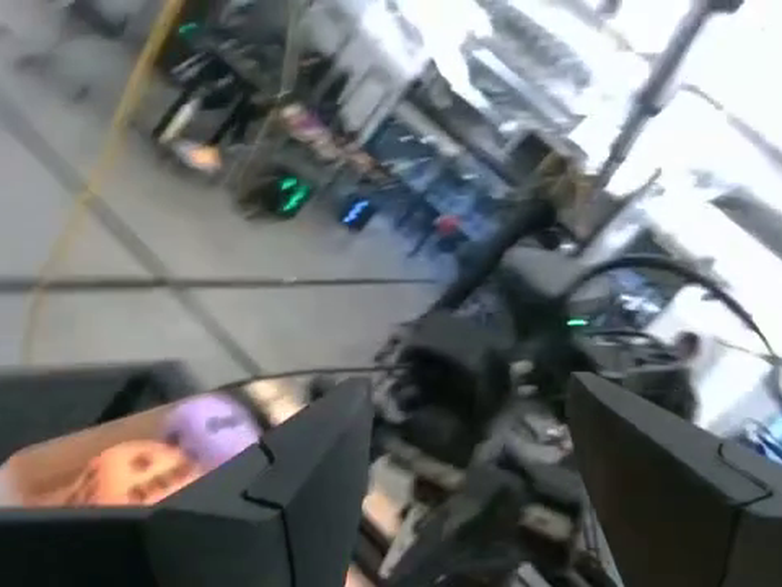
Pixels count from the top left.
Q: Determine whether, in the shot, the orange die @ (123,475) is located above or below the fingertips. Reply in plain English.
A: In the shot, the orange die @ (123,475) is below the fingertips.
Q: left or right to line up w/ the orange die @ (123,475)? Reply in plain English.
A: Going by the photo, left.
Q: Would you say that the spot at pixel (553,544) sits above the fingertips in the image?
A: No.
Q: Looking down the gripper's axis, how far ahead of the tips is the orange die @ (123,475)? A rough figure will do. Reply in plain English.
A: Looks like 9in.
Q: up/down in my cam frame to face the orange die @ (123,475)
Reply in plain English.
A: Down, as the camera sees it.
